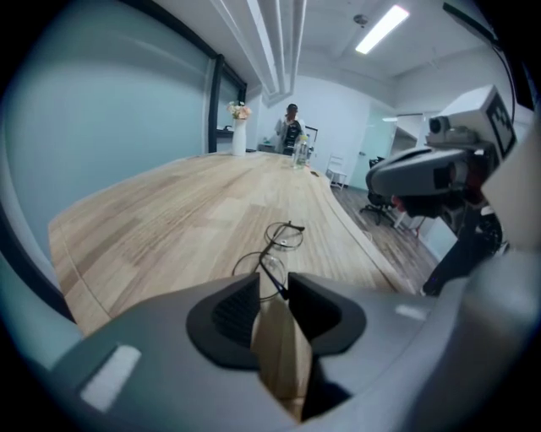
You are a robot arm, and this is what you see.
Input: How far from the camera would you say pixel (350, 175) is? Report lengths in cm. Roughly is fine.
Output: Approximately 319cm.
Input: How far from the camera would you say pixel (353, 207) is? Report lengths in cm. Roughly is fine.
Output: Approximately 230cm.
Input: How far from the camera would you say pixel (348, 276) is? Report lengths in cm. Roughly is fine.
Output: Approximately 13cm.
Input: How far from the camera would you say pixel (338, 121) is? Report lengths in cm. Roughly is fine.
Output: Approximately 260cm.
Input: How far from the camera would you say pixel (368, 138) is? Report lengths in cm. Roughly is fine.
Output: Approximately 265cm.
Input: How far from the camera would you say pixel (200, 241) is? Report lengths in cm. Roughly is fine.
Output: Approximately 15cm.
